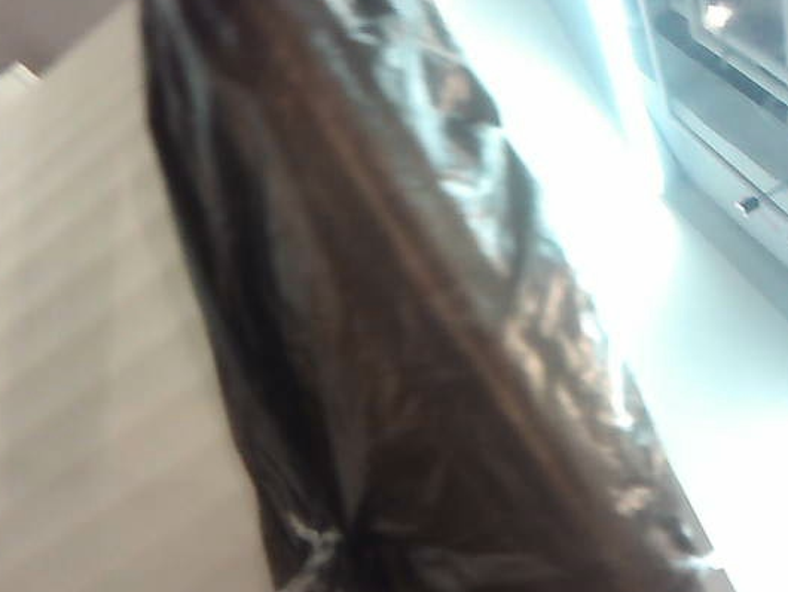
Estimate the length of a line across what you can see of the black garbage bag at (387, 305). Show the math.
Actual size: about 5.3 cm
Opposite edges: (213, 344), (567, 265)
Size in the image = sqrt((567 - 213)^2 + (344 - 265)^2) = 363 px
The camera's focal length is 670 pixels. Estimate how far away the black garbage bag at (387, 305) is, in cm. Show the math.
Distance from the camera = focal length * actual size / size in the image = 670 * 5.3 / 363 = 9.8 cm
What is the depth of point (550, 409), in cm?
8.9
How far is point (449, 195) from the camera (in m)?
0.09
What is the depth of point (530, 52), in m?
5.93
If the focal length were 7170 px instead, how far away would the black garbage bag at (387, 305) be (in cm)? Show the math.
Distance from the camera = focal length * actual size / size in the image = 7170 * 5.3 / 363 = 104.7 cm
